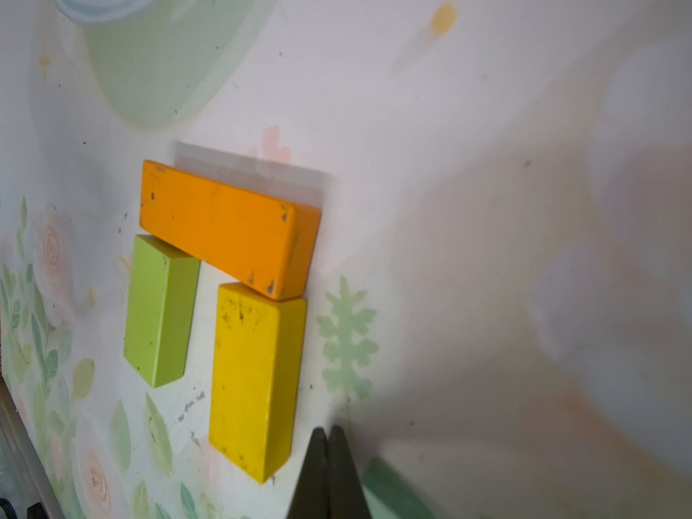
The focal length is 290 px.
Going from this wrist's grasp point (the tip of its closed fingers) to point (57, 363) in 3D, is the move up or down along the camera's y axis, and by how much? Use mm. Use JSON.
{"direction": "down", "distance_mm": 30}

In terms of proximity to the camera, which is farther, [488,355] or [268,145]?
[268,145]

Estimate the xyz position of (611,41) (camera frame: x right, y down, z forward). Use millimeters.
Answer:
(50, -39, 60)

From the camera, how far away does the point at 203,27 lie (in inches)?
4.54

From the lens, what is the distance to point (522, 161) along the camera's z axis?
0.068 meters

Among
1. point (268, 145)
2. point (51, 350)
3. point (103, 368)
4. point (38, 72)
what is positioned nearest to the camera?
point (268, 145)

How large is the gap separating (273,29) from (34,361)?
377 millimetres

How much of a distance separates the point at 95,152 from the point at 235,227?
14.9 cm

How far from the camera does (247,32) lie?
0.343ft

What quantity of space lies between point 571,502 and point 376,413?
0.154 ft

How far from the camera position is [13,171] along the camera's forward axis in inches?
10.14

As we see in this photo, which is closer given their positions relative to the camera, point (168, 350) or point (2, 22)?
point (168, 350)

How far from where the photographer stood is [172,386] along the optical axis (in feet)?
0.474

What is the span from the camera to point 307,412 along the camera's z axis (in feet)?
0.334

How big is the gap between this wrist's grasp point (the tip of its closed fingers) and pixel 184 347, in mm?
82

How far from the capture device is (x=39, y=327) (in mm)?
252

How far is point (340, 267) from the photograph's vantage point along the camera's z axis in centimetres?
9.2

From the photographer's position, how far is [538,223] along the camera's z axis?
0.067 metres

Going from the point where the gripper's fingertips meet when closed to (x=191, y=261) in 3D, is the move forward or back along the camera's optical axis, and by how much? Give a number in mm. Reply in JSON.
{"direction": "forward", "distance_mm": 29}

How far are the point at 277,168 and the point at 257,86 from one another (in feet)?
0.095

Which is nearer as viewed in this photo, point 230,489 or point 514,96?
point 514,96

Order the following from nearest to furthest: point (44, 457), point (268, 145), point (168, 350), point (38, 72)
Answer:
point (268, 145), point (168, 350), point (38, 72), point (44, 457)

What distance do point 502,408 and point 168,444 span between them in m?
0.167

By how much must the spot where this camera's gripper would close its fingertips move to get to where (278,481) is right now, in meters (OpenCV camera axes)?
(-0.021, 0.028, 0.018)

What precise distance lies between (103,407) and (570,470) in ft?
0.851

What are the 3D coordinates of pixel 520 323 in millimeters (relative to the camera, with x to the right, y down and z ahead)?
(40, 14, 70)

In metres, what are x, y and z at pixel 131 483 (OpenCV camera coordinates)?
(-0.141, 0.137, 0.176)
